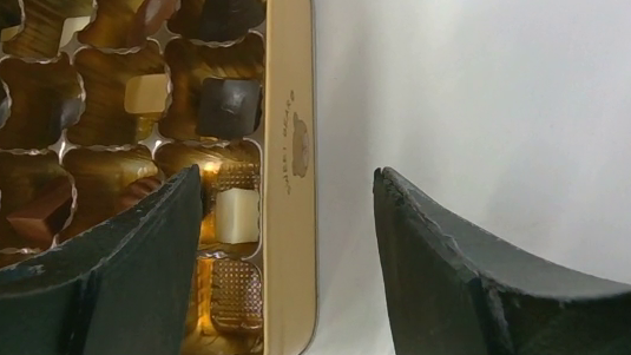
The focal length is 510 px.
Operator: right of the claw: the gold tin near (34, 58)? Answer in JSON.
Robot: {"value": false}
Operator: What is the remaining forward travel for the fingers to reach the gold tin? Use inches. Answer in JSON.
Robot: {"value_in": 3.8}
